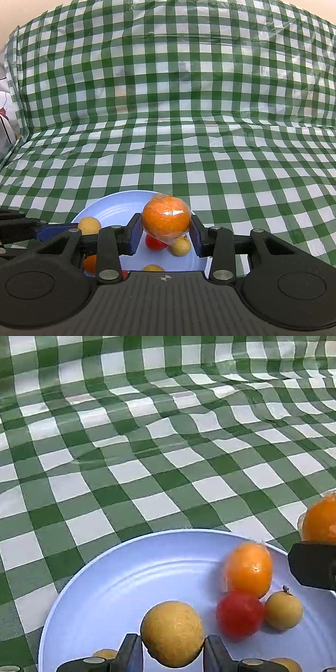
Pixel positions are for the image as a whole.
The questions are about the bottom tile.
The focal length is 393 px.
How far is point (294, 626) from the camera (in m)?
0.261
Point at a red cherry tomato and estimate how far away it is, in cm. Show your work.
Pixel: (239, 615)
Opposite edges: (216, 605), (260, 627)
Span in pixels = √((260 - 216)² + (627 - 605)²) = 49 px
Physical span ≈ 3.2 cm
Depth = focal length · physical span / span in pixels = 393 · 3.2 / 49 = 25.7 cm
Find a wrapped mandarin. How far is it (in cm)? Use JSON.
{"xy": [249, 569], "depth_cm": 26.0}
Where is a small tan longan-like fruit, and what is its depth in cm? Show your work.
Pixel: (171, 632)
Opposite edges: (161, 602), (186, 665)
Span in pixels = √((186 - 161)² + (665 - 602)²) = 68 px
Physical span ≈ 2.7 cm
Depth = focal length · physical span / span in pixels = 393 · 2.7 / 68 = 15.6 cm
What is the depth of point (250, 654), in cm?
24.7
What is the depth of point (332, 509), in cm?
15.9
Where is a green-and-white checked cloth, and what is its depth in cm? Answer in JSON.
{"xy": [28, 435], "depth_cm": 40.9}
